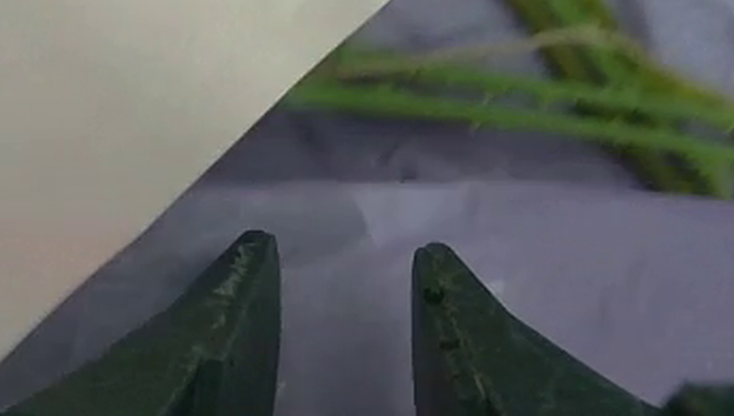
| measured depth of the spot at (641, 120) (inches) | 10.2 |
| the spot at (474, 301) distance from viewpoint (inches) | 4.4 |
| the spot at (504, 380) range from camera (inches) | 3.3 |
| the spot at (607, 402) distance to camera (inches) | 3.1 |
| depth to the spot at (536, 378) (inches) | 3.4 |
